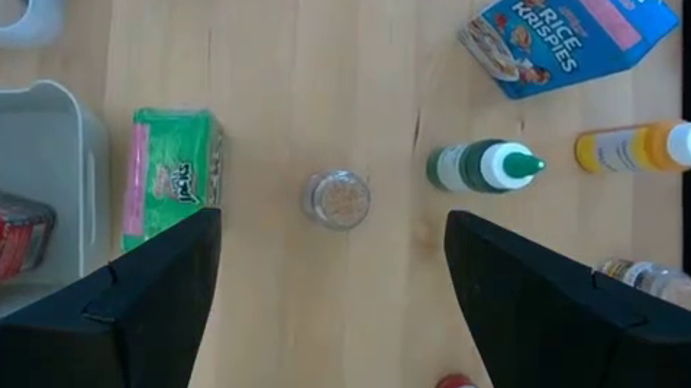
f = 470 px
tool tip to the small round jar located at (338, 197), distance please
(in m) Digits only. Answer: 0.192
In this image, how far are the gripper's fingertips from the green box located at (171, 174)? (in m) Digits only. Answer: 0.132
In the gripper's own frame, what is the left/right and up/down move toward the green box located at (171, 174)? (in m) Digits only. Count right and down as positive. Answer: (-0.066, 0.033)
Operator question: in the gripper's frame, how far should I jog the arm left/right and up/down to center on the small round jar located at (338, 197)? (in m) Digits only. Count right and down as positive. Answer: (0.021, 0.077)
